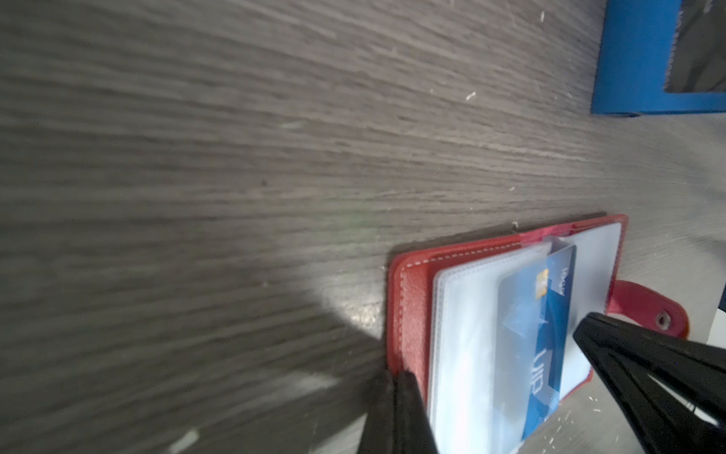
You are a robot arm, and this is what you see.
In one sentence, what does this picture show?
A red wallet lies open on a grey wood-grain surface with a blue card inside, next to dark gripper fingers and part of a blue object.
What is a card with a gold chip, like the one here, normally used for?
It is normally used for making payments.
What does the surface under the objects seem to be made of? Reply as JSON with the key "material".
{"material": "wood or wood-look laminate"}
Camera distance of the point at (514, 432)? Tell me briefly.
The estimated depth of the point at (514, 432) from the camera is 12.1 cm.
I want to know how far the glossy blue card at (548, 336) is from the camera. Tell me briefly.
The depth of the glossy blue card at (548, 336) is 12.0 cm.
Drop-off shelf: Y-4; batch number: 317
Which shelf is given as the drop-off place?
Shelf Y-4
